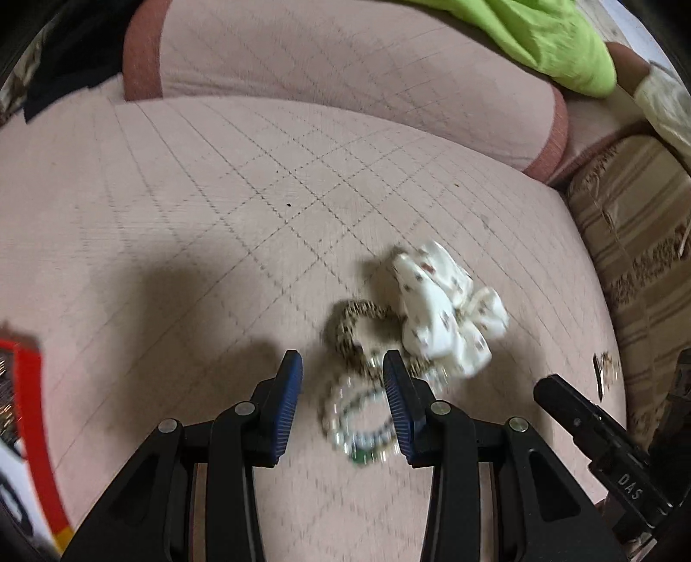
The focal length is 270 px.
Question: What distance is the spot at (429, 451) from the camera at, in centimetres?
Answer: ~6.4 cm

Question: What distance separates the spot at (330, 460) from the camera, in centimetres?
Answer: ~13.0 cm

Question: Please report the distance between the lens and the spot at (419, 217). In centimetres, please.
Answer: ~22.3 cm

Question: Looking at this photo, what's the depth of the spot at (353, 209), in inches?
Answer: ~8.0 in

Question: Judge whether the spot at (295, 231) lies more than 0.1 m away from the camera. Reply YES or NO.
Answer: YES

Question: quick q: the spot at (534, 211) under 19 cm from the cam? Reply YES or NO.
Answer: NO

